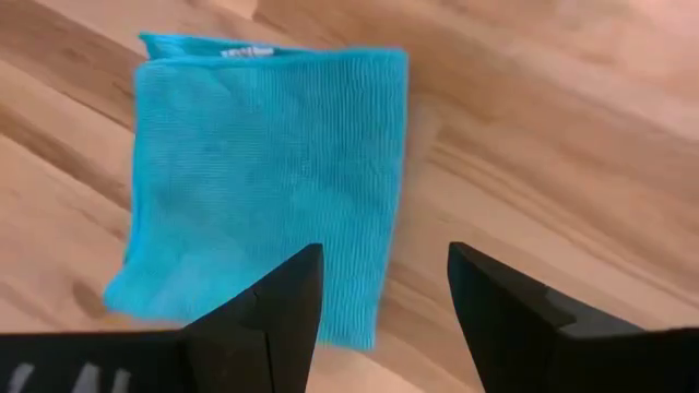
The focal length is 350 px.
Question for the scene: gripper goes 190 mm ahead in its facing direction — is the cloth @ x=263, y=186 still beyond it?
No
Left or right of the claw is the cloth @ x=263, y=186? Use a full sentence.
For alignment with the cloth @ x=263, y=186, the direction of travel is left.
